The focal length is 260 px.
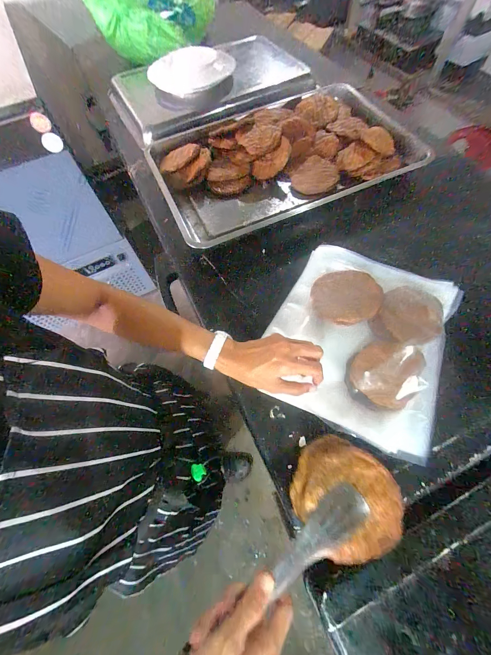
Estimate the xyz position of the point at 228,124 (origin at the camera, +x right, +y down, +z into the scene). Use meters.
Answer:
(-0.042, -0.515, 0.665)

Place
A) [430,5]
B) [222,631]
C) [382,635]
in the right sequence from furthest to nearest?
[430,5] > [382,635] > [222,631]

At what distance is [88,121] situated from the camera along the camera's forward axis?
91.1 centimetres

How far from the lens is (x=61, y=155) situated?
792mm

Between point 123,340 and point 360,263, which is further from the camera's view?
point 360,263

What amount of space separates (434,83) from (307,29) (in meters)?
0.999

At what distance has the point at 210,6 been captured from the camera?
873mm

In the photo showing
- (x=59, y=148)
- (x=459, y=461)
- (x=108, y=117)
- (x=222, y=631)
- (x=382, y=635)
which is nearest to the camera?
(x=222, y=631)

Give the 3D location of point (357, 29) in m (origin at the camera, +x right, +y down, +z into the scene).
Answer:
(0.650, -1.725, 1.515)

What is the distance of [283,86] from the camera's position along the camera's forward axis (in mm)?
753

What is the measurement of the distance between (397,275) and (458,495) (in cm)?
34.6

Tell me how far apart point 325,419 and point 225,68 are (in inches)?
38.02

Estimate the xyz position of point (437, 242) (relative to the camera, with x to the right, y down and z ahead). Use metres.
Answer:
(0.440, -0.195, 0.601)

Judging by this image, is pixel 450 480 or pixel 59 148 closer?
pixel 450 480

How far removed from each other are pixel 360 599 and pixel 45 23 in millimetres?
1991

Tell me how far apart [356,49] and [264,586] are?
2.508m

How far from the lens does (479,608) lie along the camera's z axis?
315 millimetres

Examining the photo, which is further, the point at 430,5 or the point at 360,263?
the point at 430,5

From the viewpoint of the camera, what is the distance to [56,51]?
108.3 centimetres

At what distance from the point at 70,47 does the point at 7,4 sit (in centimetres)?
21.3

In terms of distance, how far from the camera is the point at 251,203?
61.9cm

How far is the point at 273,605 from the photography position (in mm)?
257

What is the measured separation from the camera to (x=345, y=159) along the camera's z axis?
2.054ft
